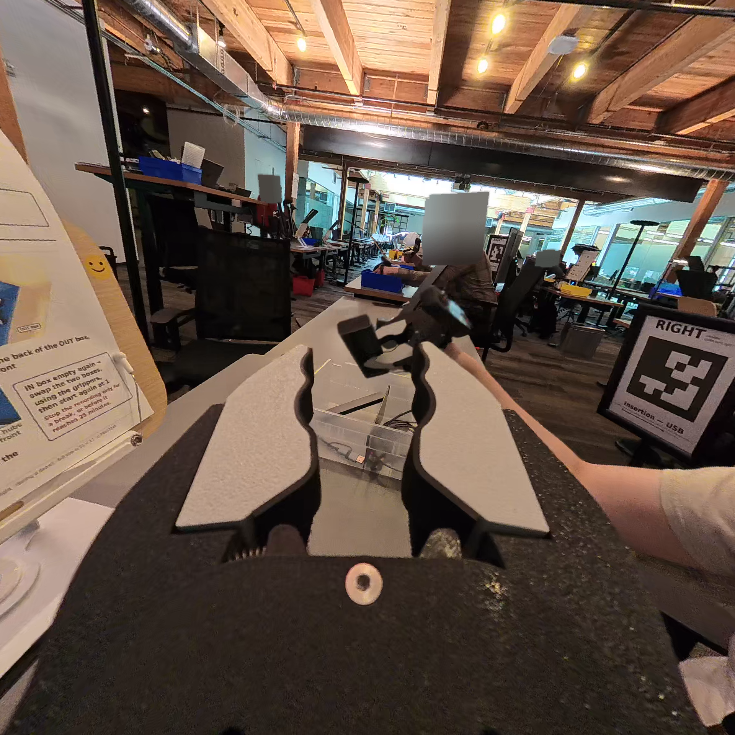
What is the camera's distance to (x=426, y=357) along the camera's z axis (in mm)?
117

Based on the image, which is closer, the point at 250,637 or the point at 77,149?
the point at 250,637

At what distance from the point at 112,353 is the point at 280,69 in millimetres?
6617

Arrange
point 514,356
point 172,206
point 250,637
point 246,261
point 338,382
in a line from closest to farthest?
1. point 250,637
2. point 338,382
3. point 246,261
4. point 172,206
5. point 514,356

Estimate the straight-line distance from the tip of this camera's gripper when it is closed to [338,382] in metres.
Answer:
0.58

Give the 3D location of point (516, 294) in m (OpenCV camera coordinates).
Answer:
(1.087, -0.533, 2.242)

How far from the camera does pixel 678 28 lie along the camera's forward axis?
3170 millimetres

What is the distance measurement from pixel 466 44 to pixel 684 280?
392.8cm

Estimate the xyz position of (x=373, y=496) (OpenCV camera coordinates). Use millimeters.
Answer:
(9, 199, 476)

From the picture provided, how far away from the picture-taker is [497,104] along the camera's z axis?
16.191 feet

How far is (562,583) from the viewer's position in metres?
0.05

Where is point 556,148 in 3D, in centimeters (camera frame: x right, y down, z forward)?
(298.9, -346.1, 487.0)

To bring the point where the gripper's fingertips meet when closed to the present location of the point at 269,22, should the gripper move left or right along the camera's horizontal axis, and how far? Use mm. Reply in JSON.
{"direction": "left", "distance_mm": 1310}

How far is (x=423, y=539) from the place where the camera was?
0.41m

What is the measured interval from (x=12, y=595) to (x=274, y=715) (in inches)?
17.35

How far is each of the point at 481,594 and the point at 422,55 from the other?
623.6 cm

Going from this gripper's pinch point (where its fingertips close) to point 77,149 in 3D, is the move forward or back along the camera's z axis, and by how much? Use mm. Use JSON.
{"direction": "forward", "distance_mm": 3823}

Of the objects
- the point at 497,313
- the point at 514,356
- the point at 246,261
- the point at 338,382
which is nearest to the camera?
the point at 338,382

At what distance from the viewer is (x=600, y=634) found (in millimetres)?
47

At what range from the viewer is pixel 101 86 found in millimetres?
1342

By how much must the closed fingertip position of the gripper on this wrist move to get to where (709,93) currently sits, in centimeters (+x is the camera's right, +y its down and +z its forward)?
(456.0, -363.3, 396.2)

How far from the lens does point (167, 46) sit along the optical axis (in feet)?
14.16

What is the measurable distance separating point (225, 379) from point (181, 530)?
2.452 feet

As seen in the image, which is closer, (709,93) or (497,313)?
(497,313)

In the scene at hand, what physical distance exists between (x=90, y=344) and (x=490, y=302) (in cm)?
217.4

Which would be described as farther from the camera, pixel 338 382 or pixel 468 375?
pixel 338 382

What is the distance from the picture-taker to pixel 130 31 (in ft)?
12.41
